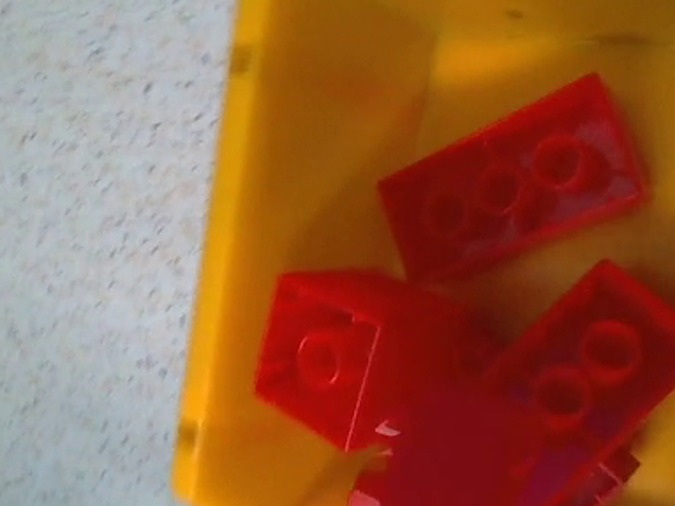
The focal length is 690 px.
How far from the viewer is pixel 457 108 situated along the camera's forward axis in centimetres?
20.6

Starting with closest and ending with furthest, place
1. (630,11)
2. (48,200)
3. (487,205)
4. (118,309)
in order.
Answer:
(630,11)
(487,205)
(118,309)
(48,200)

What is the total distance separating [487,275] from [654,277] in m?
0.045

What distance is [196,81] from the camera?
0.273m

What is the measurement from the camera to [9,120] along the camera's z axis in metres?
0.346

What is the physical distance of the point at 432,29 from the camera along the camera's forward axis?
20.1cm

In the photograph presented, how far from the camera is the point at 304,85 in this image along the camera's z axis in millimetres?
166

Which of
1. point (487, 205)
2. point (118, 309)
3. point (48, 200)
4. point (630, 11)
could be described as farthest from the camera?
point (48, 200)

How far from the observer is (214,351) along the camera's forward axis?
160 mm

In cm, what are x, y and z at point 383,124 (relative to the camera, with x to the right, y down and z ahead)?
(1.3, -3.5, 19.5)

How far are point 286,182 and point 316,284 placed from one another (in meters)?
0.026

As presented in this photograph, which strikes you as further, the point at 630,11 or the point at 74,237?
the point at 74,237

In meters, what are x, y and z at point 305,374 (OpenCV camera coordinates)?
(-0.007, 0.029, 0.161)

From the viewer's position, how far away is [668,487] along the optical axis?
173mm

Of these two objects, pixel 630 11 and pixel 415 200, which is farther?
pixel 415 200

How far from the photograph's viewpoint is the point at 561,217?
17.3cm

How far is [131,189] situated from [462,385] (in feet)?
0.622

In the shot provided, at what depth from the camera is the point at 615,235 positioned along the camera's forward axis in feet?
0.595

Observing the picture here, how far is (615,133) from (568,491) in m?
0.085

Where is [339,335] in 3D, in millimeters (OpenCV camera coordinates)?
(0, 19, 157)

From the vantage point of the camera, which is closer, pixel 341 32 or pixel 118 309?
pixel 341 32

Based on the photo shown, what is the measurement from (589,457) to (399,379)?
46 mm

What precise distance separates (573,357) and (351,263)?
0.065m
